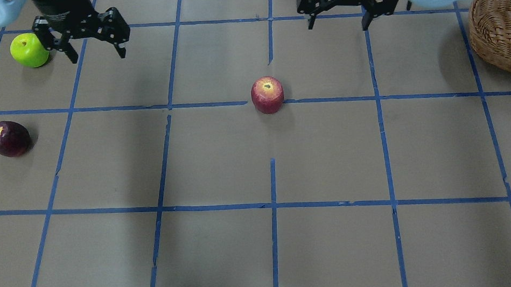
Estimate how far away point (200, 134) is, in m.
0.862
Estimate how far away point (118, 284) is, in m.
0.741
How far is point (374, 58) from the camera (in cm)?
91.6
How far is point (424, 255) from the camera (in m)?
0.734
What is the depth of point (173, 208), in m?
0.796
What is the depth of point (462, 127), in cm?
83.2
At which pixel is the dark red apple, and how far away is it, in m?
(10, 139), 0.806 m
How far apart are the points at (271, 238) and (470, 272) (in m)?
0.383
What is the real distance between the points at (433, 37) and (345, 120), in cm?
31.9
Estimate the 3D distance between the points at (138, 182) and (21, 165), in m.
0.283
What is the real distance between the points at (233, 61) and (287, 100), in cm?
17.4
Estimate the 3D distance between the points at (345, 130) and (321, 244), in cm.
25.1
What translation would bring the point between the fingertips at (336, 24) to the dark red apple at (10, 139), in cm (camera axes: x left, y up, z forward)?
66.6, -20.8, 16.9
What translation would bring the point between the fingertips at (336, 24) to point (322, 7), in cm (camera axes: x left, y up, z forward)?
3.5, 1.1, -6.7
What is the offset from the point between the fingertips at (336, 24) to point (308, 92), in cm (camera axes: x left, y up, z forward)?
1.7, -10.6, 25.1
